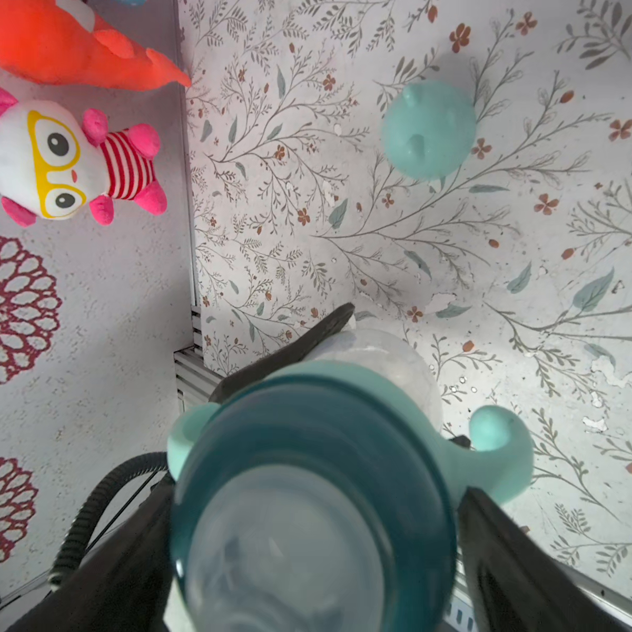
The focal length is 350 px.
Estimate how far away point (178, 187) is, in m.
0.565
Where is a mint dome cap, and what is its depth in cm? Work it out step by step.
Location: (427, 128)
Edges: (386, 110), (470, 150)
Span in the image = sqrt((470 - 386)**2 + (150 - 110)**2) = 93 px
Physical span ~ 7.0 cm
Depth = focal length * physical span / span in the image = 350 * 7.0 / 93 = 26.3 cm
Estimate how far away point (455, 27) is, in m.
0.271
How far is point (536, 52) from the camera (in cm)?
24.3
